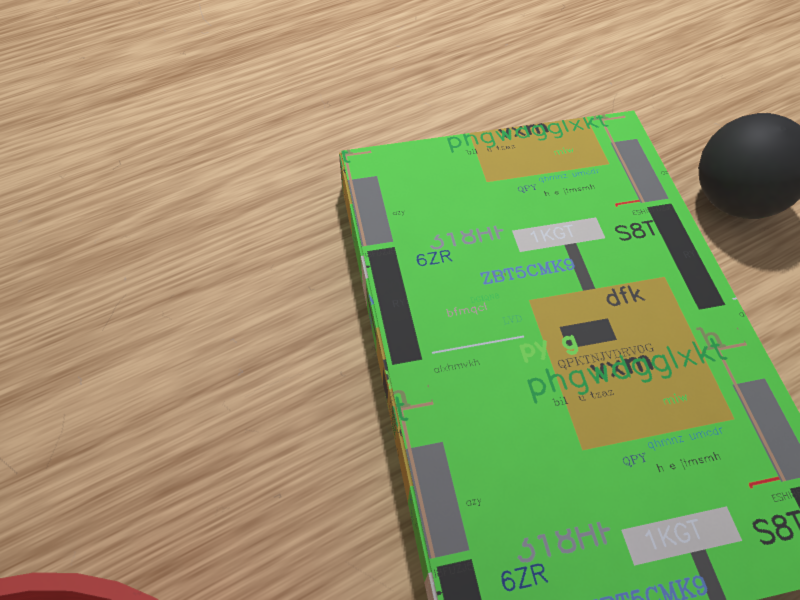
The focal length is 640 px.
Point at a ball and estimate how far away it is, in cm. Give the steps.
Pixel: (752, 166)
Opposite edges: (749, 115), (749, 218)
Size in the image = 218 − 115 = 103 px
Real size ≈ 4.1 cm
Distance from the camera = focal length × real size / size in the image = 640 × 4.1 / 103 = 25.5 cm
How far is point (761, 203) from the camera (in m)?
0.25
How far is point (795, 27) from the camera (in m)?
0.34
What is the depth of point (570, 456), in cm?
20.0
